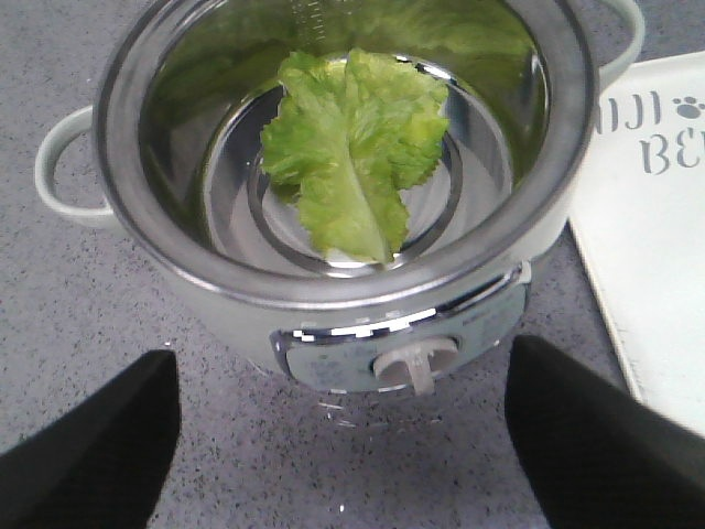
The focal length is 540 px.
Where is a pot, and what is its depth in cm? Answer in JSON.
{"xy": [190, 94], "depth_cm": 31.8}
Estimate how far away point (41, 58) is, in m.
0.509
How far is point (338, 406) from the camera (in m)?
0.323
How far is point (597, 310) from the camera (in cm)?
32.7
